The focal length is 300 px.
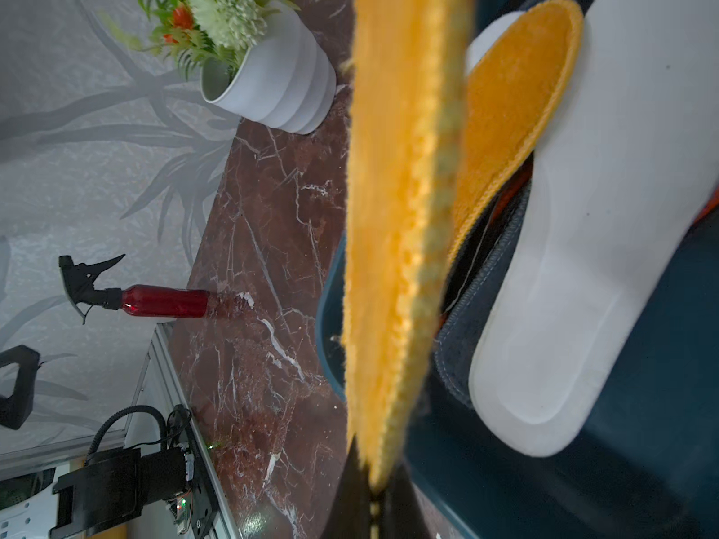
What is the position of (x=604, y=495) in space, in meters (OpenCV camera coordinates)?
(0.139, 0.119, 0.165)

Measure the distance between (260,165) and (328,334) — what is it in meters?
0.338

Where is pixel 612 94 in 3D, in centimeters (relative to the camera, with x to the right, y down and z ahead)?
(12.5, -8.0, 14.5)

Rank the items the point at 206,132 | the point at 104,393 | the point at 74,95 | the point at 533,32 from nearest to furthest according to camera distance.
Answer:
the point at 533,32 → the point at 74,95 → the point at 206,132 → the point at 104,393

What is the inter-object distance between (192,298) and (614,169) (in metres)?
0.575

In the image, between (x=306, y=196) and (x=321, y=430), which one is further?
(x=306, y=196)

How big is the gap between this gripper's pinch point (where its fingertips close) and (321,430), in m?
0.260

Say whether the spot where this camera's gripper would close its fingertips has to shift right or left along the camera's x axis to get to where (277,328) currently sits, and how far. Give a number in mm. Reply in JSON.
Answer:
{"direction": "left", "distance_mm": 111}

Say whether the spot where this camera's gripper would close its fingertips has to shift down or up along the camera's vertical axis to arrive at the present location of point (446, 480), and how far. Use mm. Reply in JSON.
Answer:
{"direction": "down", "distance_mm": 60}

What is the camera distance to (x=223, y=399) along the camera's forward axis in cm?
46.8

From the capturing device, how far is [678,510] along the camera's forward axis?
14.3 cm

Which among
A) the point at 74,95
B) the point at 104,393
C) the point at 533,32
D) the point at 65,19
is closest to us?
the point at 533,32

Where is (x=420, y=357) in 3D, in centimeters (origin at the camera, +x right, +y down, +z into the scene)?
(1.3, 1.8, 6.5)

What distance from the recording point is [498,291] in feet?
0.605

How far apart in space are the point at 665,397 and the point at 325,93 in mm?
390

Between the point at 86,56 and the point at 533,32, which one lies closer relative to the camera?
the point at 533,32

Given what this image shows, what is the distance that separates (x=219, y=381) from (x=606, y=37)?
1.804ft

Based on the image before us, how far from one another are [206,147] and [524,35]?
1.951 feet

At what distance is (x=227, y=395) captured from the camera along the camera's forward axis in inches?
18.18

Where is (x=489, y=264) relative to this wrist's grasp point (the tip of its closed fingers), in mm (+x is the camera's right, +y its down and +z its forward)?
(78, -54, 94)

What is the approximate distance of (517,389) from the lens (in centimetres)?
16.4

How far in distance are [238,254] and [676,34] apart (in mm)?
497

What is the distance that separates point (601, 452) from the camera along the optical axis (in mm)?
169

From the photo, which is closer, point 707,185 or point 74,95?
point 707,185

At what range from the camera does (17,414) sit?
0.894 ft

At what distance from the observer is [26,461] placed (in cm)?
64.6

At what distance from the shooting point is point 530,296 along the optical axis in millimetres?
162
